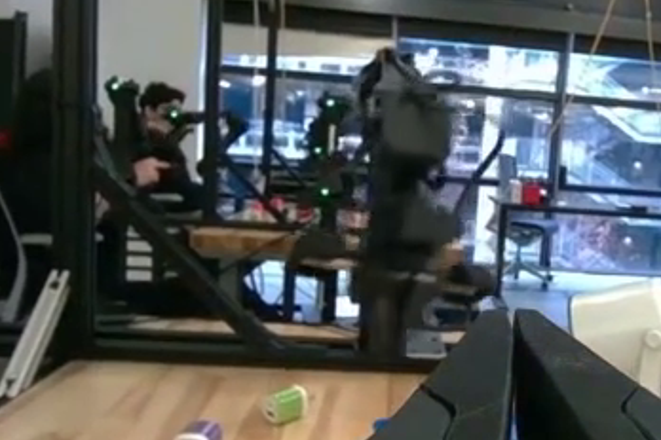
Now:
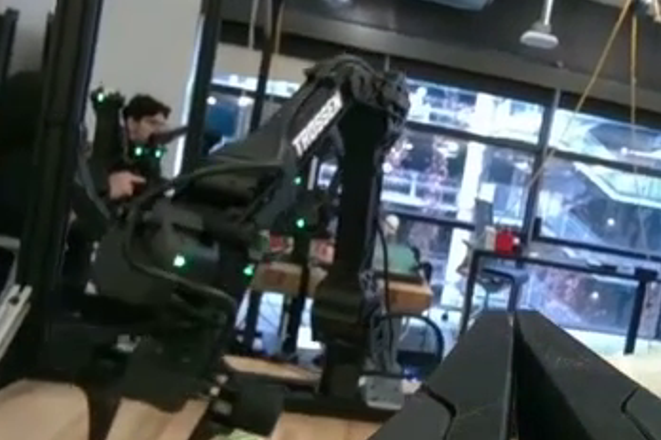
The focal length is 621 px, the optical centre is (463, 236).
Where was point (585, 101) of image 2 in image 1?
[601, 42]
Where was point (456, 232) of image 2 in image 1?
[482, 189]
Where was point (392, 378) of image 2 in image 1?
[430, 330]
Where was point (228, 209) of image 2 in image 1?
moved
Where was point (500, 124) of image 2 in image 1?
[515, 76]
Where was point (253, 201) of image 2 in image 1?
moved
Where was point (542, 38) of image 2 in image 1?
out of view
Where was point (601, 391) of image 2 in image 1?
on the gripper
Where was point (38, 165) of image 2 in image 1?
[59, 151]
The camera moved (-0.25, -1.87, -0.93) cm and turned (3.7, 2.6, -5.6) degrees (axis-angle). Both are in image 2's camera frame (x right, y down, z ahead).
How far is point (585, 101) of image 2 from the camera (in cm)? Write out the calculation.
Match in image 1: (601, 42)
Lens distortion: small
Without the rotation = (601, 42) rotated by (-3.7, -2.6, 5.6) degrees = (585, 99)
Parallax in y = 99 - 101 = -2 px, too small to triangulate
Estimated depth ≈ 448.0 cm
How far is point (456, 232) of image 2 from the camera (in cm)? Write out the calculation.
Match in image 1: (482, 189)
Lens distortion: small
Without the rotation = (482, 189) rotated by (-3.7, -2.6, 5.6) degrees = (456, 230)
Parallax in y = 230 - 232 = -2 px, too small to triangulate
Estimated depth ≈ 442.1 cm
